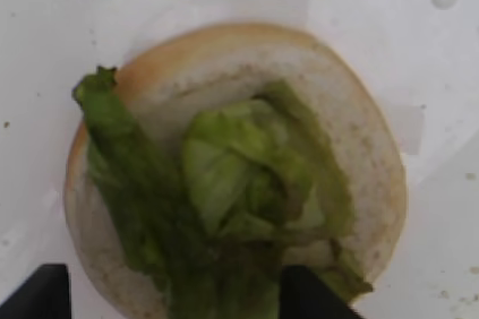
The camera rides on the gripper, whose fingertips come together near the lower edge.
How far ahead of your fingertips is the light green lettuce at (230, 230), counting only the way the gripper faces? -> Approx. 0.015 meters
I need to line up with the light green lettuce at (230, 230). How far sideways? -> 0.013 meters to the right
